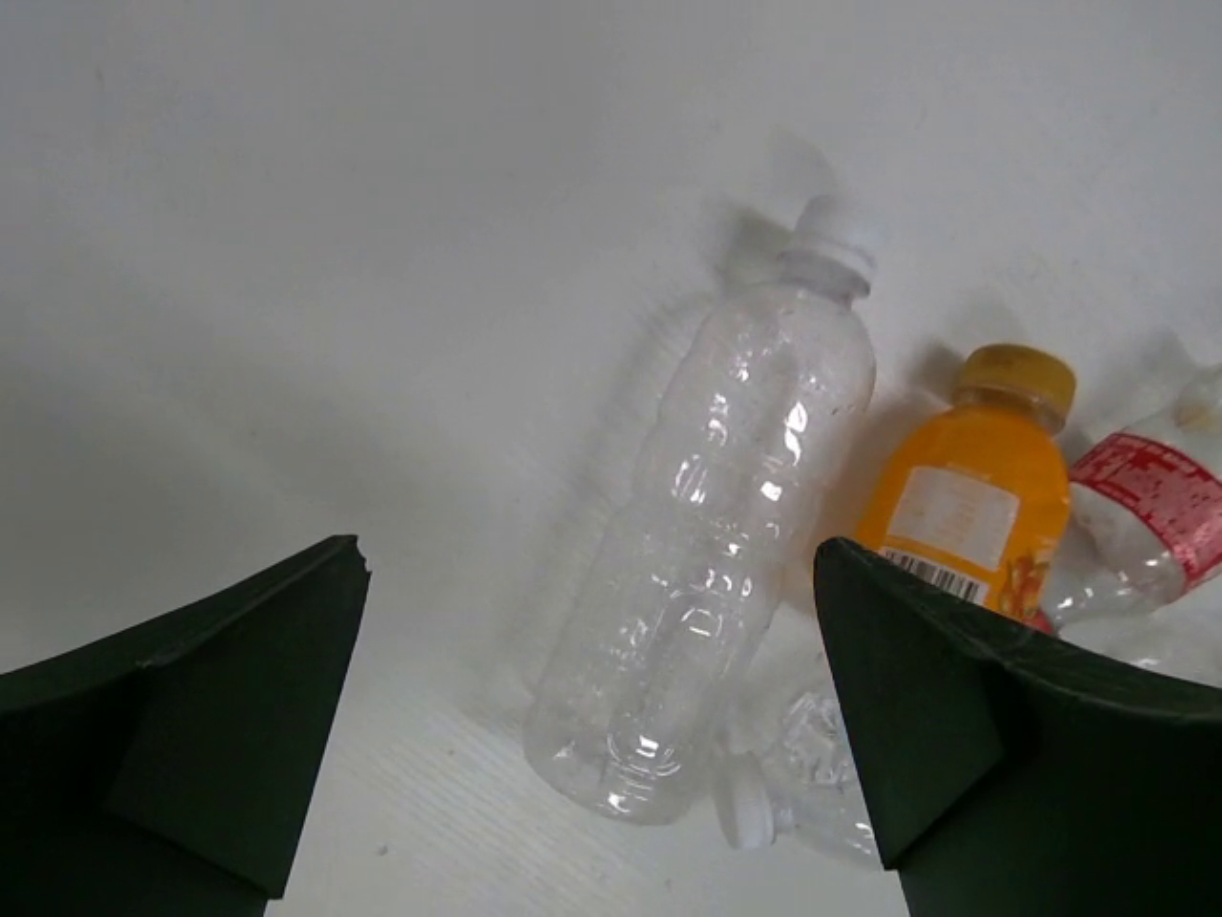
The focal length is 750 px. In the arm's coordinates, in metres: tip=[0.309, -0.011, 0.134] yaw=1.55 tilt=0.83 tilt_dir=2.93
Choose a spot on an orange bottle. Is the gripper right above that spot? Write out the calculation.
Orange bottle: pixel (969, 507)
Where the gripper would land: (529, 489)
Error right in the picture ≈ 0.139 m
Error up in the picture ≈ -0.004 m
Picture right, in the arm's axes = (cos(yaw), sin(yaw)) = (cos(1.55), sin(1.55)) = (0.021, 1.000)
Picture up, in the arm's axes = (-sin(yaw), cos(yaw)) = (-1.000, 0.021)
Move = error right × picture right + error up × picture up = 0.139 × (0.021, 1.000) + (-0.004) × (-1.000, 0.021) = (0.007, 0.139) m
Target = tip + move = (0.309, -0.011) + (0.007, 0.139) = (0.316, 0.128) m
Length of the move = √(0.007² + 0.139²) = 0.139 m
Lined up (within 0.02 m)? 0.139 ≥ 0.02, so no
